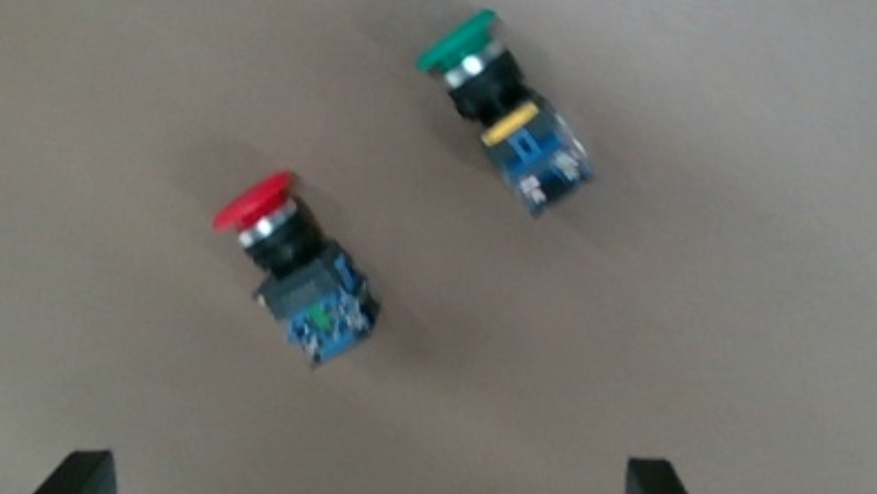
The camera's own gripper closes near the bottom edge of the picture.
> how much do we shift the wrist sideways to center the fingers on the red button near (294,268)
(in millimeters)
left: 47 millimeters
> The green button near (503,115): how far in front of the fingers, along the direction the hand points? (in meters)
~0.177 meters
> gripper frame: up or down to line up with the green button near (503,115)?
up
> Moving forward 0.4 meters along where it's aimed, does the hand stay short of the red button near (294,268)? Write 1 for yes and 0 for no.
0
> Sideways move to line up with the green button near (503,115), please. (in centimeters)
right: 3.8 centimeters
